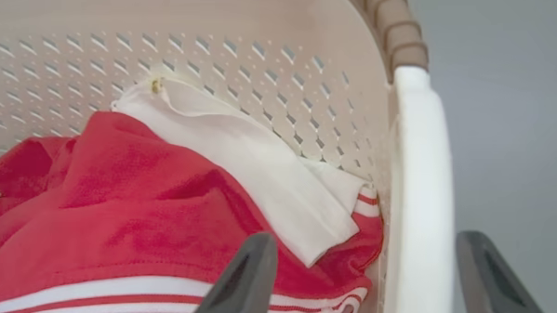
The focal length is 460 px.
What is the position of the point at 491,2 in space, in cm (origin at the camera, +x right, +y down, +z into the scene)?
(12.9, -9.4, 27.0)

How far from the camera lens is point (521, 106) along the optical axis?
23.4 cm

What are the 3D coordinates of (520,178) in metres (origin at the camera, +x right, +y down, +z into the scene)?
(0.123, 0.011, 0.217)

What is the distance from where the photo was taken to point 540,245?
19.9 centimetres

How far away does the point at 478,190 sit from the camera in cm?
22.1

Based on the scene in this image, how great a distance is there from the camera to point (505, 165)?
8.75 inches

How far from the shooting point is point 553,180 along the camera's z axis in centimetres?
21.1

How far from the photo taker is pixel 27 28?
22.7 centimetres

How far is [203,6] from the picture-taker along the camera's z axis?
19.4 centimetres

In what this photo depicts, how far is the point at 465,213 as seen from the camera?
0.217 meters

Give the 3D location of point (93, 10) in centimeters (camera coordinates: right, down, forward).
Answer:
(-7.6, -6.1, 21.2)

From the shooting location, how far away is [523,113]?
232 millimetres
